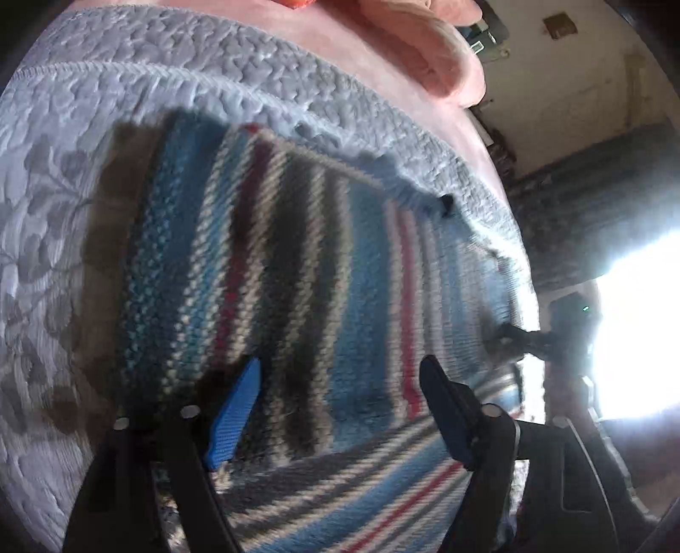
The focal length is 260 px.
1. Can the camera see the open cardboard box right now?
No
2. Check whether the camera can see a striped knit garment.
Yes
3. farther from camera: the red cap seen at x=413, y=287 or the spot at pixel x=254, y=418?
I can't spot any red cap.
